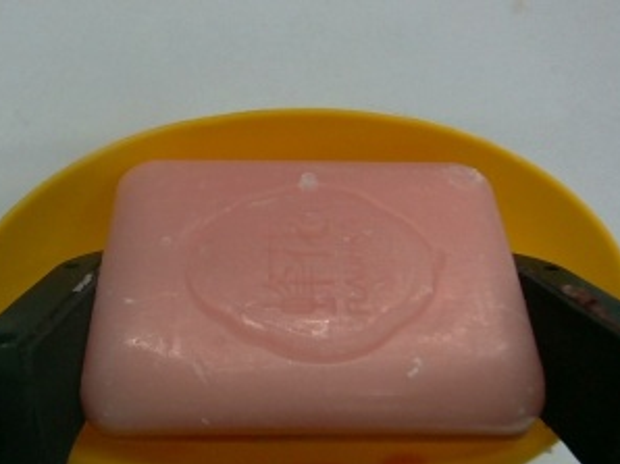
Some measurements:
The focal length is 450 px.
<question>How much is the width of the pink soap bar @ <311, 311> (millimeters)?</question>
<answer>46mm</answer>
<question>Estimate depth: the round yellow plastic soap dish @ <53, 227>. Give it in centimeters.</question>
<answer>9.0cm</answer>
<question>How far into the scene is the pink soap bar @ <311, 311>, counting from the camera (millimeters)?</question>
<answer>71mm</answer>
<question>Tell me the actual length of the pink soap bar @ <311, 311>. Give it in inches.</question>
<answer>2.8in</answer>
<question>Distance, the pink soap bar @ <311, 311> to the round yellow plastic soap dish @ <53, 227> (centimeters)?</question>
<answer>5.5cm</answer>
